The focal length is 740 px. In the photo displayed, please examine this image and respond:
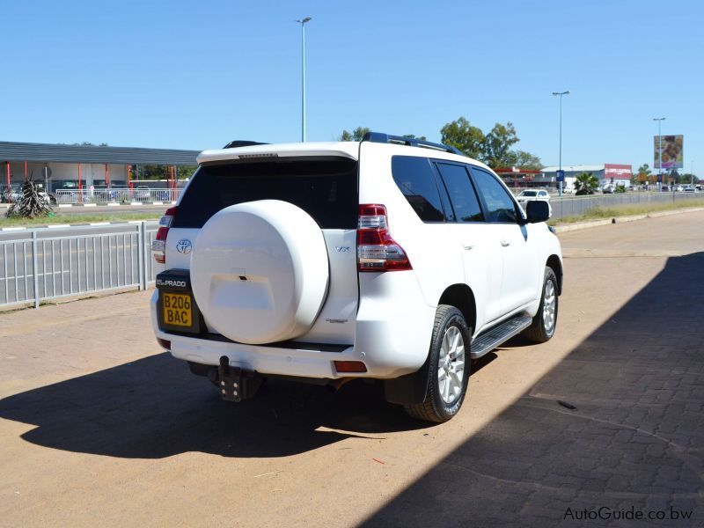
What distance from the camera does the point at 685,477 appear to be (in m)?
4.38

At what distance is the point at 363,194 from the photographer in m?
4.76

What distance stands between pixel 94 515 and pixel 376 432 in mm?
2032

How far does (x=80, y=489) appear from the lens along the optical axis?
4379 mm

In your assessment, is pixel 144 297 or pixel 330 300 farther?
pixel 144 297

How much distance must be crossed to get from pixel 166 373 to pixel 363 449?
2.77 m

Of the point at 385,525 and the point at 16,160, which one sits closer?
the point at 385,525

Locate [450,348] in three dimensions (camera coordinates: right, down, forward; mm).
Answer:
(709, 614, 5383)

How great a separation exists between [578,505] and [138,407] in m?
3.56

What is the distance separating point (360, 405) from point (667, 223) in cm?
3167

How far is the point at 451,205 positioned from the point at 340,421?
6.08 ft

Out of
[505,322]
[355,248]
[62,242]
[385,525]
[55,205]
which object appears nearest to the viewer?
[385,525]

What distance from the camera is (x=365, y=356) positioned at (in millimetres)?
4590

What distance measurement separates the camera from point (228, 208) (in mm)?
4820

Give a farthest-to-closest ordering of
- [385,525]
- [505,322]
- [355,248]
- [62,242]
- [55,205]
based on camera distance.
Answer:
1. [55,205]
2. [62,242]
3. [505,322]
4. [355,248]
5. [385,525]

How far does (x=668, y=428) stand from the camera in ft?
17.3

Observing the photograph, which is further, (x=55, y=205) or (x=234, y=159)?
(x=55, y=205)

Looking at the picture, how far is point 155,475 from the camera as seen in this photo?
457cm

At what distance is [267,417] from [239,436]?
0.48m

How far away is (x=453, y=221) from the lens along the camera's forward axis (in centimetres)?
566

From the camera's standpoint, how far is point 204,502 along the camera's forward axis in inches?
163

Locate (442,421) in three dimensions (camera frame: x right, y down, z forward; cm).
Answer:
(65, 114, 536)

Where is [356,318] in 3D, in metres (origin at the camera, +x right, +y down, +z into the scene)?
(0.03, 0.34, 4.64)
